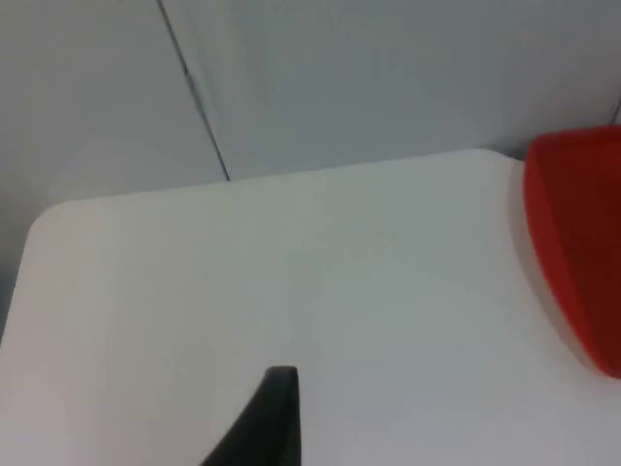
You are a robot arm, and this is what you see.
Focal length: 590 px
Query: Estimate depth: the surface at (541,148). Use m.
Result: 0.591
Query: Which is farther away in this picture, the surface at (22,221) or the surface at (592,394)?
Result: surface at (22,221)
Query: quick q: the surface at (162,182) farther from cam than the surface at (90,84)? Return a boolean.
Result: True
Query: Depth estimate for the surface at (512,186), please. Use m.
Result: 0.595
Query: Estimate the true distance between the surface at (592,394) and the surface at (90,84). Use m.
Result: 0.479
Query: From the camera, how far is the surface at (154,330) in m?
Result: 0.550
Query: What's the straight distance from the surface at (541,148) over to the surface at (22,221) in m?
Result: 0.551
